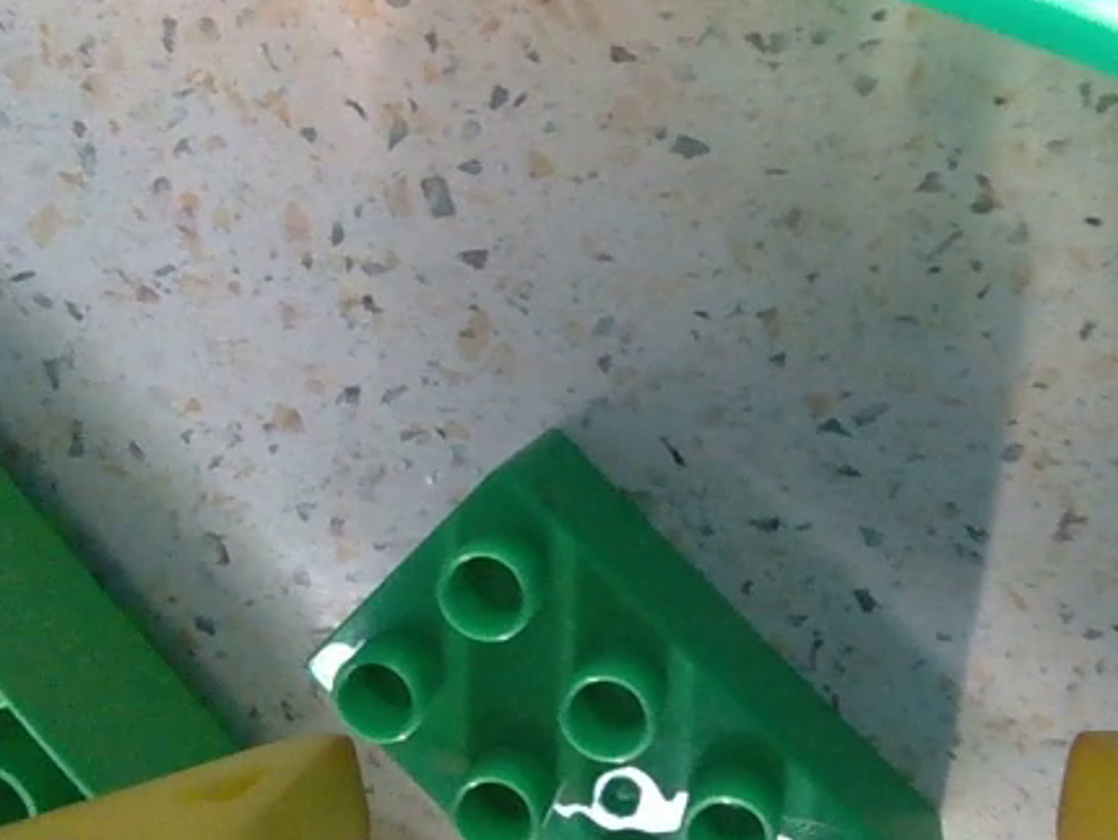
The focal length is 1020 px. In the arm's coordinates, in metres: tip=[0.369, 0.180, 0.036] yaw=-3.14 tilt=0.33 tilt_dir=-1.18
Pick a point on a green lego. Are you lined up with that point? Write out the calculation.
Green lego: pixel (549, 669)
Spot straight below the gripper: (714, 769)
Offset right in the picture: about -0.016 m
Offset up in the picture: about 0.009 m
Picture right, in the arm's axes = (cos(yaw), sin(yaw)) = (cos(-3.14), sin(-3.14)) = (-1.000, -0.002)
Picture up, in the arm's axes = (-sin(yaw), cos(yaw)) = (0.002, -1.000)
Move = offset right * picture right + offset up * picture up = -0.016 * (-1.000, -0.002) + 0.009 * (0.002, -1.000) = (0.016, -0.009) m
New position = tip + move = (0.369, 0.180) + (0.016, -0.009) = (0.385, 0.171) m
Distance to move = sqrt(0.016^2 + (-0.009)^2) = 0.018 m
Lined up (within 0.02 m)? 0.018 < 0.02, so yes
